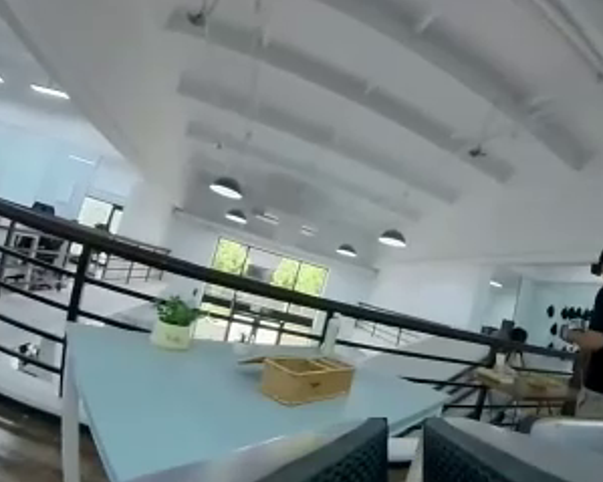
The estimated depth of the surface at <210, 77> from the camera is 4.70 m.
Given the surface at <446, 164> and the surface at <559, 198>, the farther one from the lens is the surface at <446, 164>.
Between the surface at <311, 146> and the surface at <597, 210>, the one lying at greater depth is the surface at <311, 146>.
